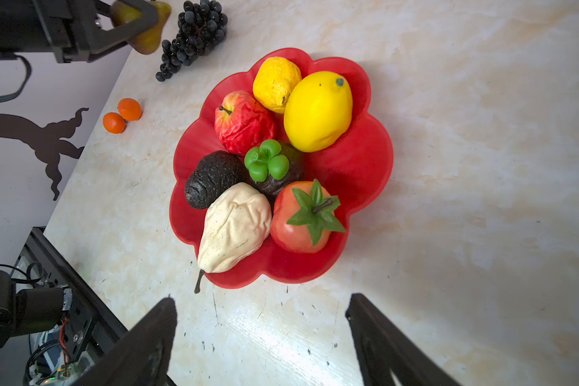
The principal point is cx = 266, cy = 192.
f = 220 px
Operator: Estimate the green calyx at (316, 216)'s position minus the fingertip point, component-wise along the camera axes x right, y down, z forward, in cm.
Robot: [4.2, -2.8, 7.7]
Operator: If the gripper had to move its fingertip point to the avocado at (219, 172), what x, y, z displacement in cm along the camera axes (x right, y down, z forward) would that be?
Robot: [-4.8, -6.5, 14.4]
